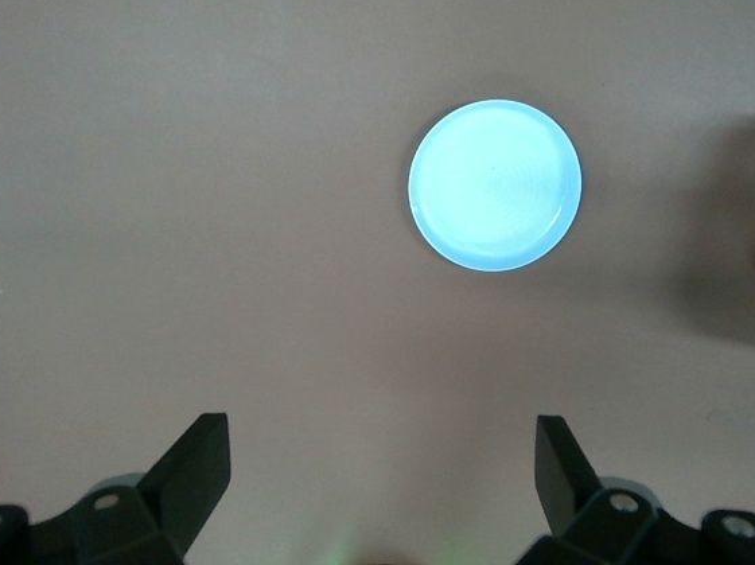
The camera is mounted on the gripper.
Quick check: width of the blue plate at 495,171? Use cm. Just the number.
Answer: 18.4
